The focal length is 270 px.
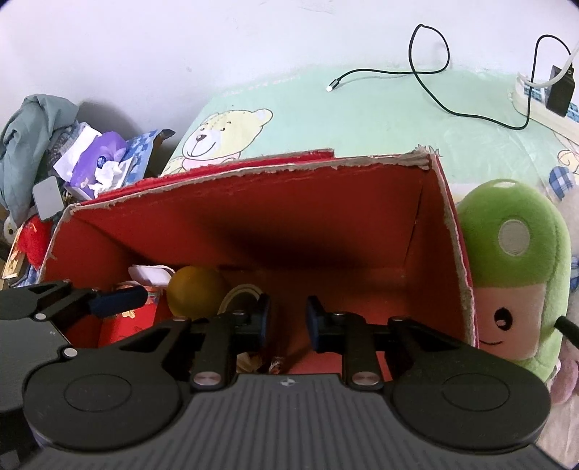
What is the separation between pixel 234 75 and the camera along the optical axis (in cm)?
48.6

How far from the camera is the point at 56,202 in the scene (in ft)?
1.316

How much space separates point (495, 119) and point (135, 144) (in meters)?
0.703

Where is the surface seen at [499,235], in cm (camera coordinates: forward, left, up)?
(8.6, -8.6, 0.0)

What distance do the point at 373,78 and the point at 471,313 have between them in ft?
1.463

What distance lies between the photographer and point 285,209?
170mm

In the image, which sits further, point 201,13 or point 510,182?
point 201,13

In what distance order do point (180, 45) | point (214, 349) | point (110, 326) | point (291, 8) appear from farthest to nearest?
point (180, 45) → point (291, 8) → point (110, 326) → point (214, 349)

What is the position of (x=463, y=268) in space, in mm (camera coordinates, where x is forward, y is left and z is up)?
(85, -65, -13)

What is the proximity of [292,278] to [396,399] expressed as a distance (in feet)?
0.656

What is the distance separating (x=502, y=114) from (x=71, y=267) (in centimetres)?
58.3

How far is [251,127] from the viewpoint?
40.0 centimetres

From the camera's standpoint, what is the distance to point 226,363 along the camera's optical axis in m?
0.064

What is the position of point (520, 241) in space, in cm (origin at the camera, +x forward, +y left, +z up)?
(7.9, -9.4, -0.3)

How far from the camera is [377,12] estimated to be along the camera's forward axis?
322 mm

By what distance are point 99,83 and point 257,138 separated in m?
0.532

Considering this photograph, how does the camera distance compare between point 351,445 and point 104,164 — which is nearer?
point 351,445

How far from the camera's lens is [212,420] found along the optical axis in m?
0.043

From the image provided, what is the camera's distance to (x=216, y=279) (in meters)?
0.217

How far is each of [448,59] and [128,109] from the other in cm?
75.8

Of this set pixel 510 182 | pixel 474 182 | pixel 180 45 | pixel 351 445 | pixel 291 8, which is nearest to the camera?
pixel 351 445

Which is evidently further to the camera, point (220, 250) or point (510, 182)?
point (220, 250)

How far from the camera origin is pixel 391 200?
149mm
